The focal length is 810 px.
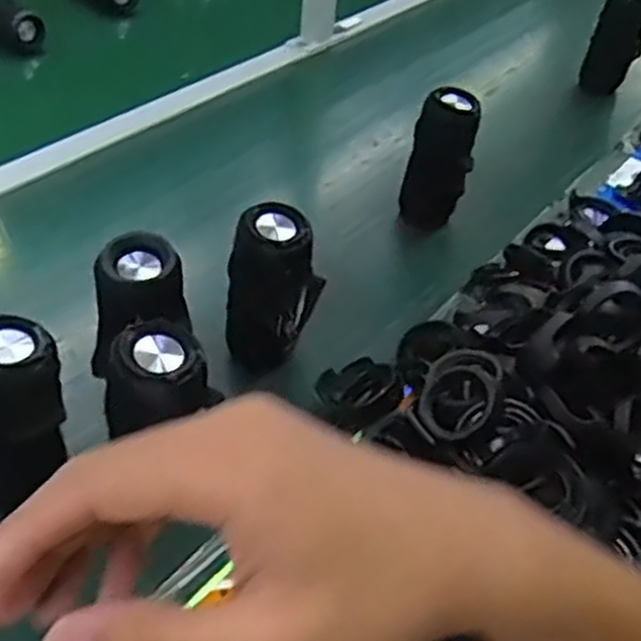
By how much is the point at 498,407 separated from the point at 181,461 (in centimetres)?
37.7

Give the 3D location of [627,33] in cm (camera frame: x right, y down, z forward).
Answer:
(47.3, -44.3, 126.6)

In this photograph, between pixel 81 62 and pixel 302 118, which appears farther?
pixel 81 62

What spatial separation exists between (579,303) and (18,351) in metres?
0.449

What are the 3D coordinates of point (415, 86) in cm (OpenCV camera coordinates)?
(16.0, -39.7, 137.0)

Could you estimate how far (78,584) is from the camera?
294 mm

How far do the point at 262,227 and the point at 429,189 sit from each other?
31.6 cm

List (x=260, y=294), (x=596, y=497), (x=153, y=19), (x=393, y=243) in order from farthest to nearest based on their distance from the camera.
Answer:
(x=153, y=19)
(x=393, y=243)
(x=260, y=294)
(x=596, y=497)

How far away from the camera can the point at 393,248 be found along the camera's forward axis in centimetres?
96.4

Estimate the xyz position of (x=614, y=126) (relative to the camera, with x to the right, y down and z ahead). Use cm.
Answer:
(47.5, -31.5, 133.4)

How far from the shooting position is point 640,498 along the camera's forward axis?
1.930 ft

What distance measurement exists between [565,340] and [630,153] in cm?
59.7

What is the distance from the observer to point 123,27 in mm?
1476

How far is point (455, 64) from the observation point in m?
1.381

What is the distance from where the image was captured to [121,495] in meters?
0.245

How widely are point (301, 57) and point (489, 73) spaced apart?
323 millimetres

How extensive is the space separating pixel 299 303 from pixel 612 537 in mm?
309

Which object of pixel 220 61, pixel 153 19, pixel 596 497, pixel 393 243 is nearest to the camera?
pixel 596 497

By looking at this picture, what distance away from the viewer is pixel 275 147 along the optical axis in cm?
135.5

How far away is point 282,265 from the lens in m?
0.677

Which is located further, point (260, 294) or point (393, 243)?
point (393, 243)

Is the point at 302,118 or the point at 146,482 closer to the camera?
the point at 146,482

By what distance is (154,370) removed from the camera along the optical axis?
54.1 cm
